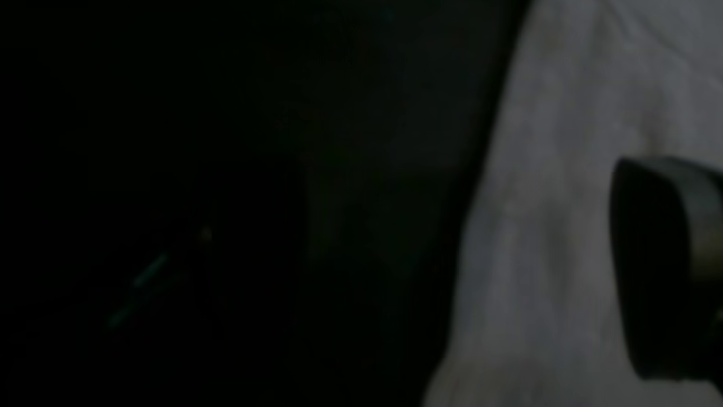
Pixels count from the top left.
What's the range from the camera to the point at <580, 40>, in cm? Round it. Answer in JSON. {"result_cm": 14}
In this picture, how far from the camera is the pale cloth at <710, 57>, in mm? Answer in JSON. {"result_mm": 154}
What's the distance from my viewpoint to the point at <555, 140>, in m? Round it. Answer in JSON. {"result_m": 0.14}
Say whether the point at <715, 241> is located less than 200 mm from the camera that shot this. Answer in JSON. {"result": true}
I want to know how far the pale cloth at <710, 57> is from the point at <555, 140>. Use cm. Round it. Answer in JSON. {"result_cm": 7}
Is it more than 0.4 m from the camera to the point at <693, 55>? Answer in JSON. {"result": false}
